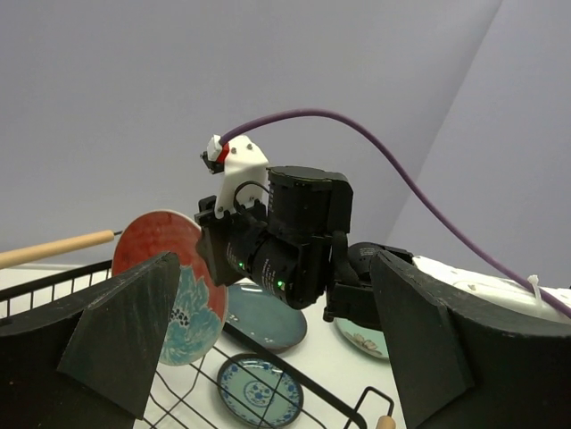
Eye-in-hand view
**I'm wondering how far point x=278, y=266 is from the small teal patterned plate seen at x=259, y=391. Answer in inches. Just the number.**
14.9

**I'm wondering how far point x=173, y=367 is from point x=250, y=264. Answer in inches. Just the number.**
13.8

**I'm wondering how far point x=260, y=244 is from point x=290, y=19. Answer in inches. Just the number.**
22.0

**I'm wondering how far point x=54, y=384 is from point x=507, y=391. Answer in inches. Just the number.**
3.5

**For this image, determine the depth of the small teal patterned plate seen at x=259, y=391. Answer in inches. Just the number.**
23.0

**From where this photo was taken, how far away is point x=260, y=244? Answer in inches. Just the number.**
12.7

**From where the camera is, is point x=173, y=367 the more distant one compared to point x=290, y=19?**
No

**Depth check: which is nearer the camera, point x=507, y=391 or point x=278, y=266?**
point x=507, y=391

